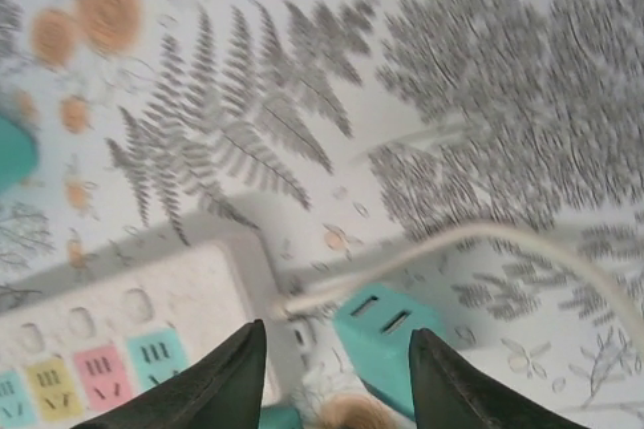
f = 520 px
### If the white power strip were nudged toward the picture's centre line, which way would it travel, left or right?
Right.

### If this image were spun half a turn, would the gripper appear left of the white power strip?
Yes.

### Would the teal plug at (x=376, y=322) lead if the white power strip and the teal plug got reeled in toward the camera together?
Yes.

